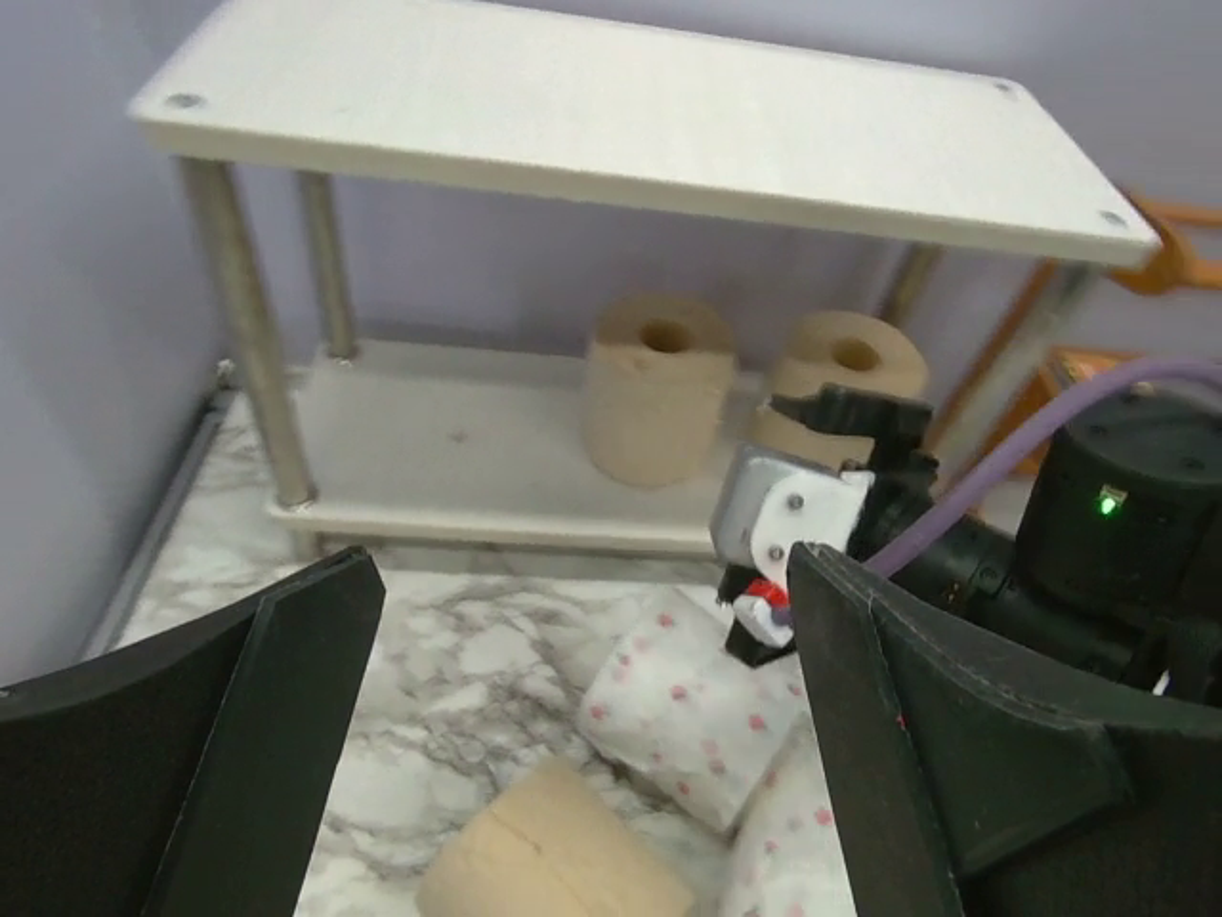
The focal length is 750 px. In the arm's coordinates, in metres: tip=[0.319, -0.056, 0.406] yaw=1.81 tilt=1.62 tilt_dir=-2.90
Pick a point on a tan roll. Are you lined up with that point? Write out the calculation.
Tan roll: pixel (548, 851)
Going straight down, the gripper lands at: (562, 674)
Error right in the image ≈ 0.011 m
Error up in the image ≈ 0.024 m (measured parallel to the ground, though from here the point appears below the landing spot)
Image right, in the arm's axes = (cos(yaw), sin(yaw)) = (cos(1.81), sin(1.81)) = (-0.237, 0.972)
Image up, in the arm's axes = (-sin(yaw), cos(yaw)) = (-0.972, -0.237)
Move = error right × image right + error up × image up = 0.011 × (-0.237, 0.972) + 0.024 × (-0.972, -0.237) = (-0.026, 0.005) m
Target = tip + move = (0.319, -0.056) + (-0.026, 0.005) = (0.293, -0.051) m
Length of the move = √((-0.026)² + 0.005²) = 0.026 m
Lined up (within 0.02 m)? 0.026 ≥ 0.02, so no
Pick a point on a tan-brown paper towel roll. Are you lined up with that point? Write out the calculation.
Tan-brown paper towel roll: pixel (659, 362)
Going straight down, the gripper lands at: (562, 674)
Error right in the image ≈ 0.069 m
Error up in the image ≈ 0.330 m
Image right, in the arm's axes = (cos(yaw), sin(yaw)) = (cos(1.81), sin(1.81)) = (-0.237, 0.972)
Image up, in the arm's axes = (-sin(yaw), cos(yaw)) = (-0.972, -0.237)
Move = error right × image right + error up × image up = 0.069 × (-0.237, 0.972) + 0.330 × (-0.972, -0.237) = (-0.337, -0.011) m
Target = tip + move = (0.319, -0.056) + (-0.337, -0.011) = (-0.018, -0.067) m
Length of the move = √((-0.337)² + (-0.011)²) = 0.337 m
Lined up (within 0.02 m)? 0.337 ≥ 0.02, so no
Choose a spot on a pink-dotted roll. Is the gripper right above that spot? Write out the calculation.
Pink-dotted roll: pixel (697, 721)
Going straight down, the gripper lands at: (562, 674)
Error right in the image ≈ 0.097 m
Error up in the image ≈ 0.103 m (measured parallel to the ground, though from here the point appears below the landing spot)
Image right, in the arm's axes = (cos(yaw), sin(yaw)) = (cos(1.81), sin(1.81)) = (-0.237, 0.972)
Image up, in the arm's axes = (-sin(yaw), cos(yaw)) = (-0.972, -0.237)
Move = error right × image right + error up × image up = 0.097 × (-0.237, 0.972) + 0.103 × (-0.972, -0.237) = (-0.123, 0.070) m
Target = tip + move = (0.319, -0.056) + (-0.123, 0.070) = (0.196, 0.014) m
Length of the move = √((-0.123)² + 0.070²) = 0.142 m
Lined up (within 0.02 m)? 0.142 ≥ 0.02, so no
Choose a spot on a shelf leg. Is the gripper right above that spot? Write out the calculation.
Shelf leg: pixel (210, 182)
Going straight down, the gripper lands at: (562, 674)
Error right in the image ≈ -0.179 m
Error up in the image ≈ 0.256 m
Image right, in the arm's axes = (cos(yaw), sin(yaw)) = (cos(1.81), sin(1.81)) = (-0.237, 0.972)
Image up, in the arm's axes = (-sin(yaw), cos(yaw)) = (-0.972, -0.237)
Move = error right × image right + error up × image up = -0.179 × (-0.237, 0.972) + 0.256 × (-0.972, -0.237) = (-0.206, -0.235) m
Target = tip + move = (0.319, -0.056) + (-0.206, -0.235) = (0.113, -0.291) m
Length of the move = √((-0.206)² + (-0.235)²) = 0.313 m
Lined up (within 0.02 m)? 0.313 ≥ 0.02, so no
